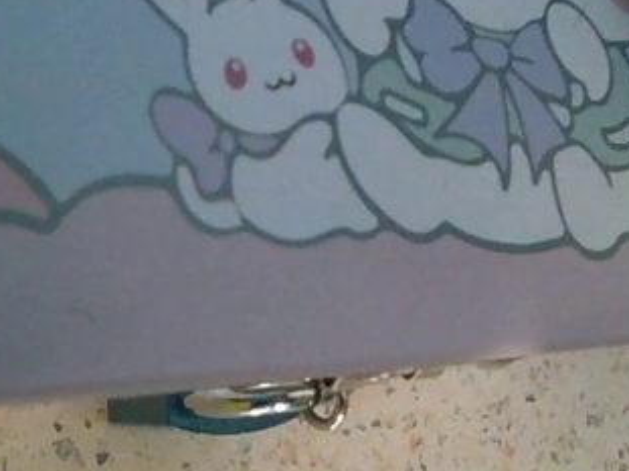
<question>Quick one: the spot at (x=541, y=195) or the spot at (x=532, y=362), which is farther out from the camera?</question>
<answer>the spot at (x=532, y=362)</answer>
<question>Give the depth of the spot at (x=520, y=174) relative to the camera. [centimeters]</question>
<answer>7.4 centimetres</answer>
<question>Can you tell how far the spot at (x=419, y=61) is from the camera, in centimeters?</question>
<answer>6.9 centimetres</answer>
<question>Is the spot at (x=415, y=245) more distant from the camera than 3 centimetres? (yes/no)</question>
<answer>yes</answer>
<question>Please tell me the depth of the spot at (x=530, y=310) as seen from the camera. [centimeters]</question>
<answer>7.3 centimetres</answer>
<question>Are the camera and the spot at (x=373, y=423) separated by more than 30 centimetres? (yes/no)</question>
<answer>no</answer>
